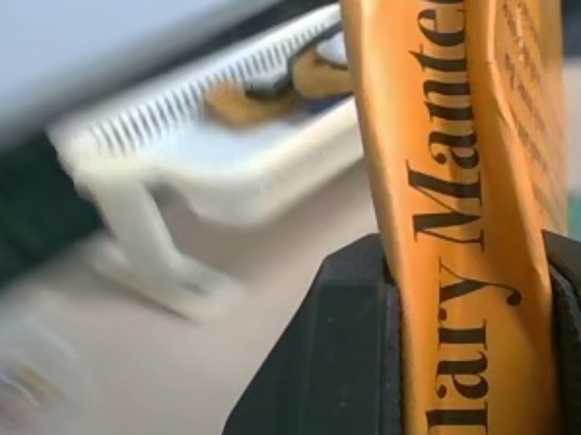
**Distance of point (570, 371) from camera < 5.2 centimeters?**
no

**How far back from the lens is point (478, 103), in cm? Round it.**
7

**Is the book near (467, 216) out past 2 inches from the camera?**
yes

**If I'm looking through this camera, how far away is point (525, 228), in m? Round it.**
0.07

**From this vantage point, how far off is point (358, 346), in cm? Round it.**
7

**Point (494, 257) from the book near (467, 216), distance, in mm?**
5

